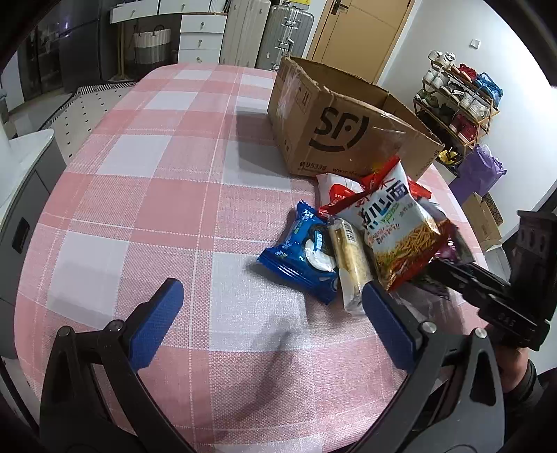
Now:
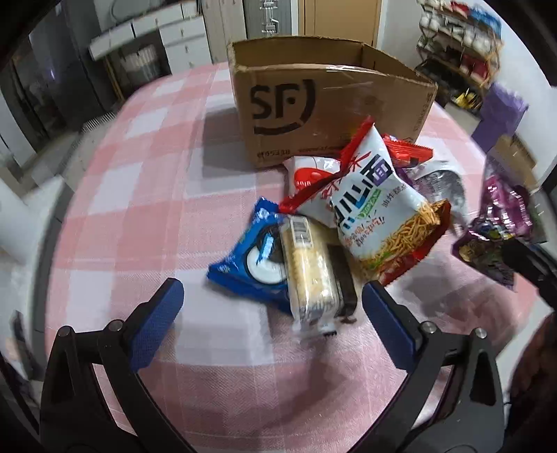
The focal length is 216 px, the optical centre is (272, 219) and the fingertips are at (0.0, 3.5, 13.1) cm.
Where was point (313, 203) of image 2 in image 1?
[349, 210]
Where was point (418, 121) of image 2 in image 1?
[422, 168]
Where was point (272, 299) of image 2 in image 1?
[314, 287]
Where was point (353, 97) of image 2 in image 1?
[388, 140]
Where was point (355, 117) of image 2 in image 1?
[383, 155]
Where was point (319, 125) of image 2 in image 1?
[356, 154]
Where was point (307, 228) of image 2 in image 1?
[351, 230]
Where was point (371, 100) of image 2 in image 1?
[398, 146]
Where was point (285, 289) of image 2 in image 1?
[335, 277]
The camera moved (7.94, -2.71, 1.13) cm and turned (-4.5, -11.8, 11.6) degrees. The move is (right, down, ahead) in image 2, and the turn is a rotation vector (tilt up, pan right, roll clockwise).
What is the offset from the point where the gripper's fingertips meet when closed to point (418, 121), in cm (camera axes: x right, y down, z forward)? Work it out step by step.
In image 1: (422, 168)
Lens distortion: too large to triangulate
Estimated depth ≈ 18.9 cm
Right of the camera ≈ 17.2 cm
Down from the camera ≈ -11.5 cm
Offset = (right, down, depth) - fingertips = (17.2, -11.5, 18.9) - (0.0, 3.5, 13.1) = (17.2, -15.0, 5.8) cm
Between the fingers? no
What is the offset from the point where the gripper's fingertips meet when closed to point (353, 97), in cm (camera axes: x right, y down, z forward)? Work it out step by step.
In image 1: (388, 140)
Lens distortion: too large to triangulate
Estimated depth ≈ 16.5 cm
Right of the camera ≈ 7.5 cm
Down from the camera ≈ -11.2 cm
Offset = (right, down, depth) - fingertips = (7.5, -11.2, 16.5) - (0.0, 3.5, 13.1) = (7.5, -14.7, 3.4) cm
Between the fingers? no
